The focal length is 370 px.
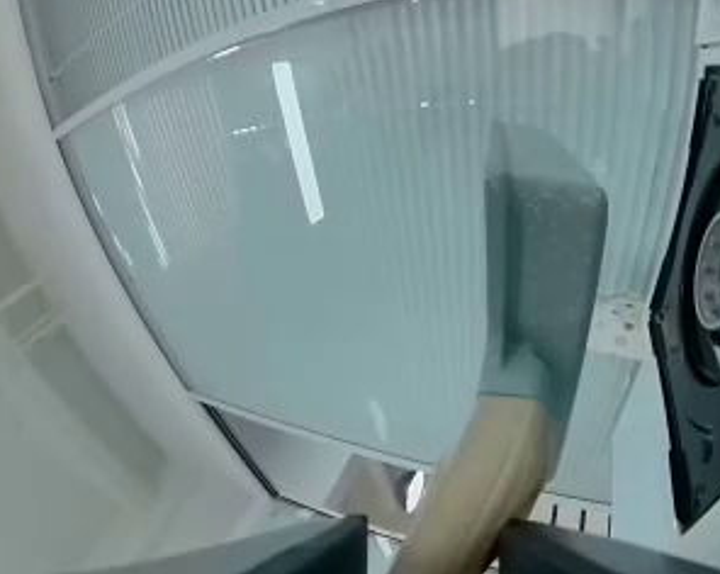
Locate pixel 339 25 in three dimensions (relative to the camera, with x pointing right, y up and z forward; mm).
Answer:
(-43, 395, 517)

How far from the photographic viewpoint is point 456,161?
1.788 ft

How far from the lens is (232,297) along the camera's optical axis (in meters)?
1.012

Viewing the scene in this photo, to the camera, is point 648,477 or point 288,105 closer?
point 648,477

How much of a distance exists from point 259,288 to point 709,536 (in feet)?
3.077

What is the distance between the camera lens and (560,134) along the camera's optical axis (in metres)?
0.450

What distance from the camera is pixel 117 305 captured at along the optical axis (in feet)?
4.607

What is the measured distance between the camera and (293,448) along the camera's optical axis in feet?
6.982

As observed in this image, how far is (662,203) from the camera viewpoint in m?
0.415

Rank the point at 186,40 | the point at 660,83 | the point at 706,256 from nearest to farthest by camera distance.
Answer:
the point at 706,256
the point at 660,83
the point at 186,40

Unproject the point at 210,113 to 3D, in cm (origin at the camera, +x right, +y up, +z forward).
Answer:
(-30.5, 35.1, 71.9)

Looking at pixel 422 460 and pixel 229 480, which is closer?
pixel 422 460

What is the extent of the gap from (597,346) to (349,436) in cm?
89.9

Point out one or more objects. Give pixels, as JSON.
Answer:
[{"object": "pan", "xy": [543, 268]}, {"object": "handle", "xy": [460, 485]}]

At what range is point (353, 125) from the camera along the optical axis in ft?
1.949

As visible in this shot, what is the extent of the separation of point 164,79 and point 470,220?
699mm

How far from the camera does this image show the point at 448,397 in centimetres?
82.4

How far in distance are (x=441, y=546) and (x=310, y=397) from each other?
1.075 m
